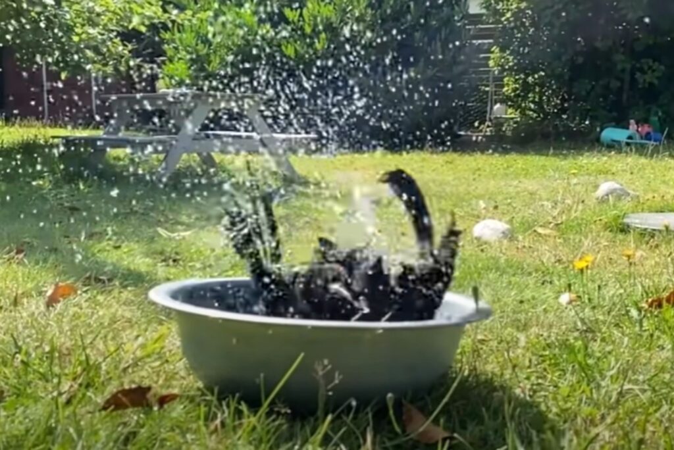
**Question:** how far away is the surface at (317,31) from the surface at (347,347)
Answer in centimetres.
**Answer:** Approximately 224.3 centimetres.

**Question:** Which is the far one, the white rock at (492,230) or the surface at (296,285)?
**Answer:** The white rock at (492,230) is farther.

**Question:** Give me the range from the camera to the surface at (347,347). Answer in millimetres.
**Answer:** Roughly 2684 millimetres from the viewpoint.

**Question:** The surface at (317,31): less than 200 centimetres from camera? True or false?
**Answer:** False.

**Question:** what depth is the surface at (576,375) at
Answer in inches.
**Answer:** Around 115.5 inches.

